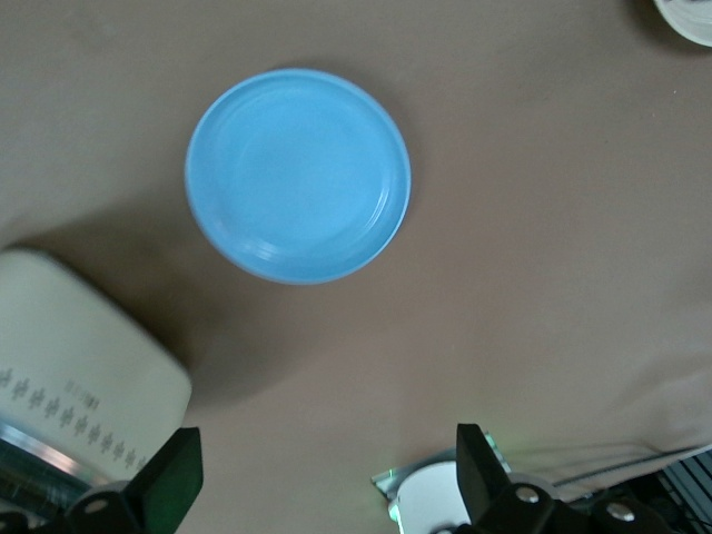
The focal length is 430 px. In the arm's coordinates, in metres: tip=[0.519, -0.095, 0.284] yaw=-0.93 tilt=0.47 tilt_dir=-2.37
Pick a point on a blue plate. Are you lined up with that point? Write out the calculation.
Blue plate: at (297, 167)
Spot straight below the gripper: (326, 181)
Gap right in the picture ≈ -0.026 m
Gap up in the picture ≈ 0.014 m
Picture right, in the arm's axes = (cos(yaw), sin(yaw)) = (cos(-0.93), sin(-0.93)) = (0.598, -0.802)
Picture up, in the arm's axes = (-sin(yaw), cos(yaw)) = (0.802, 0.598)
Move = gap right × picture right + gap up × picture up = -0.026 × (0.598, -0.802) + 0.014 × (0.802, 0.598) = (-0.004, 0.029) m
Goal = tip + move = (0.519, -0.095) + (-0.004, 0.029) = (0.515, -0.066) m
Distance to move = √((-0.004)² + 0.029²) = 0.029 m
Lined up (within 0.02 m)? 0.029 ≥ 0.02, so no
